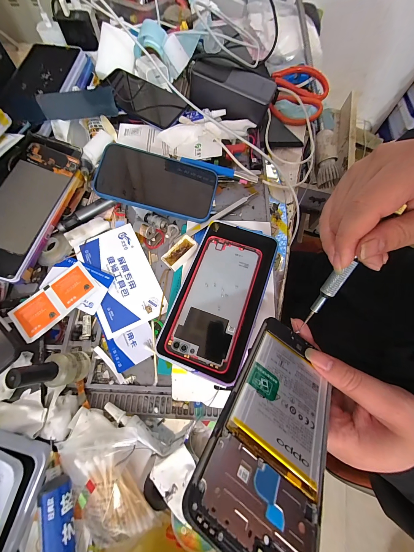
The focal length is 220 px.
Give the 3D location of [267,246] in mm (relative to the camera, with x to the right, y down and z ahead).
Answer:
(80, -39, 287)

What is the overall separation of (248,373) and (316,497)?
0.074 meters

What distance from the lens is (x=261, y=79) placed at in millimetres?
342

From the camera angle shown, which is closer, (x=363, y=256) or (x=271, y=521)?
(x=271, y=521)

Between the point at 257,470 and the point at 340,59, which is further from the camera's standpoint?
the point at 340,59

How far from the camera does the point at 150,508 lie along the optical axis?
197 mm

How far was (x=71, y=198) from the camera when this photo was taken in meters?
0.318

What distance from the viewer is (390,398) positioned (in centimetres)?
16.1

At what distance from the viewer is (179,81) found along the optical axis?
0.393 m

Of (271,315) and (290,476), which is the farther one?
(271,315)

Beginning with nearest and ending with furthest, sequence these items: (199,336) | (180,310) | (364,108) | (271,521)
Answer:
1. (271,521)
2. (180,310)
3. (199,336)
4. (364,108)

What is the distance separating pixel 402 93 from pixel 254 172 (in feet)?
3.012

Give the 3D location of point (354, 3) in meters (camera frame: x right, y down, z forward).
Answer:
(0.431, -0.798, 0.637)

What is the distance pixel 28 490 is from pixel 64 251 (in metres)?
0.244

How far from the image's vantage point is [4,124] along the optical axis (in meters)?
0.264

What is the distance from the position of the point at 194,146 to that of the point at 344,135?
18.63 inches

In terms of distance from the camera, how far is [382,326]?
29.4 centimetres

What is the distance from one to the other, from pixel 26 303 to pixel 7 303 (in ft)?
0.092

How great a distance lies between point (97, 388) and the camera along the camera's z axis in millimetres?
246

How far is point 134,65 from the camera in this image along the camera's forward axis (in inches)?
15.21

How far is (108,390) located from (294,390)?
0.657 ft

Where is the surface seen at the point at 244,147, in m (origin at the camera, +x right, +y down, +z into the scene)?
(0.059, -0.203, 0.343)

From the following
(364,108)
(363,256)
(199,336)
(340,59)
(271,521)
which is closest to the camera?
(271,521)
